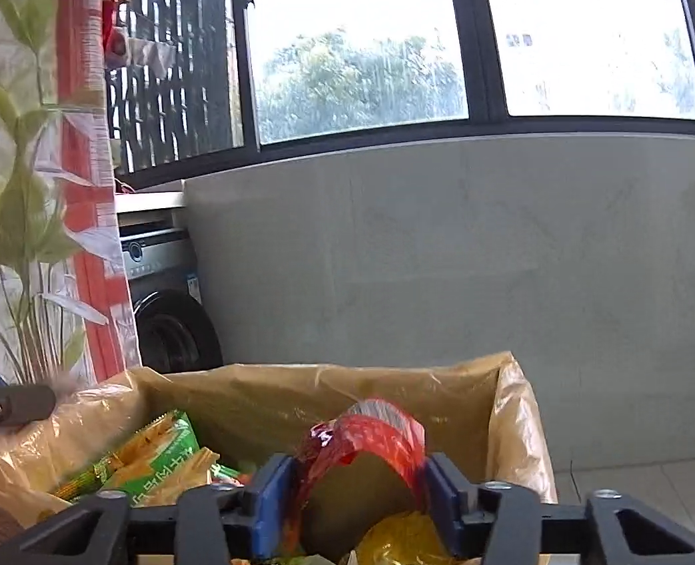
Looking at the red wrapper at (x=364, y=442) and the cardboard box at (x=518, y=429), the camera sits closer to the red wrapper.
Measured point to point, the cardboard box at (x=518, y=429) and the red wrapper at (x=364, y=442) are 0.10 meters apart.
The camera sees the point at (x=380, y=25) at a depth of 1.43 meters.
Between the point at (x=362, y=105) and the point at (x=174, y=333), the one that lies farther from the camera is the point at (x=362, y=105).
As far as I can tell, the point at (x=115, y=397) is 0.35 meters from the camera.
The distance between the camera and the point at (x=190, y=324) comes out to 1.33 meters.
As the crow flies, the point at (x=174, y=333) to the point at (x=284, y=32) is 1.01 meters.
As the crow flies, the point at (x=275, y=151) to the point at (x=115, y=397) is 1.27 meters.
